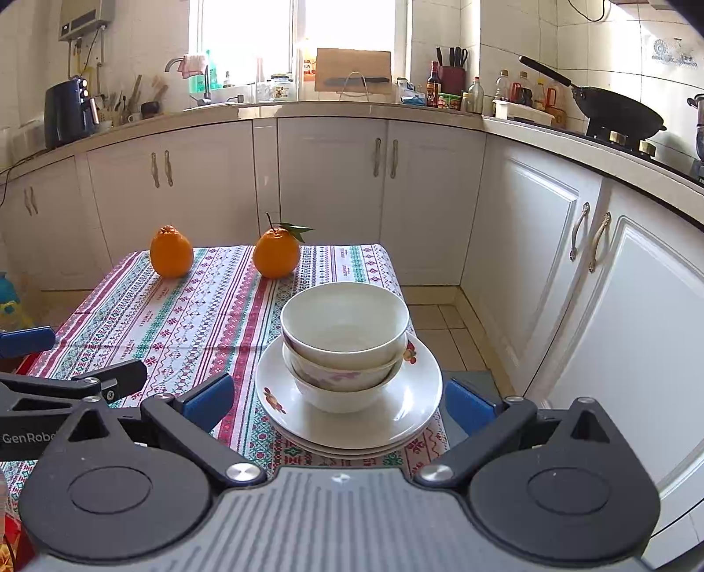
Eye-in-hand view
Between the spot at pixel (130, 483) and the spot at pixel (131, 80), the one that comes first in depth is the spot at pixel (130, 483).
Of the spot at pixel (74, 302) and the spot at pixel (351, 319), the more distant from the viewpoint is the spot at pixel (74, 302).
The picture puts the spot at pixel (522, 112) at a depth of 0.94 m.
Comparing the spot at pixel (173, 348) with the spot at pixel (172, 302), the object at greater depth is the spot at pixel (172, 302).
